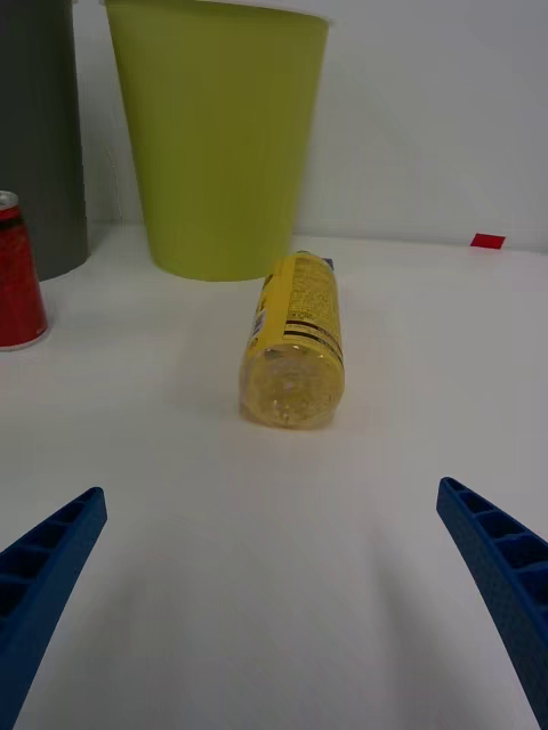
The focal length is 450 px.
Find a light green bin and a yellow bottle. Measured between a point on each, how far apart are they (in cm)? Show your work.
Light green bin: at (219, 126), depth ~ 37.3 cm
Yellow bottle: at (293, 356), depth ~ 25.0 cm
Difference in the image plane ~ 20.4 cm
Depth difference = 37.3 - 25.0 = 12.3 cm
Straight-line distance = sqrt(difference in the image plane**2 + depth difference**2) = sqrt(20.4**2 + 12.3**2) = 23.8 cm
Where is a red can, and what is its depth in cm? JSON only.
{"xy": [22, 310], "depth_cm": 32.7}
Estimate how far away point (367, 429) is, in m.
0.291
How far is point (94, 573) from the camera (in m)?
0.199
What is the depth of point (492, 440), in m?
0.290
